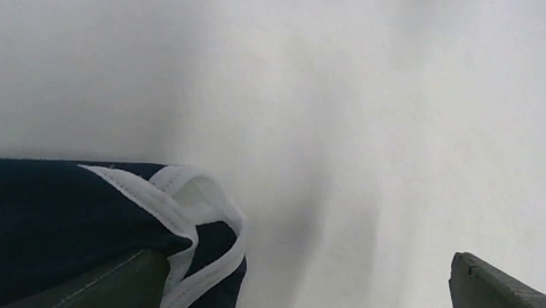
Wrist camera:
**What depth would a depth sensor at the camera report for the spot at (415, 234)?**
20.7 cm

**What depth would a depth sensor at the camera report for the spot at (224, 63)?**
17.1 cm

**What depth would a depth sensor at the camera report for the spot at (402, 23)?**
21.0 cm

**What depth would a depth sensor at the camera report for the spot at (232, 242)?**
16.4 cm

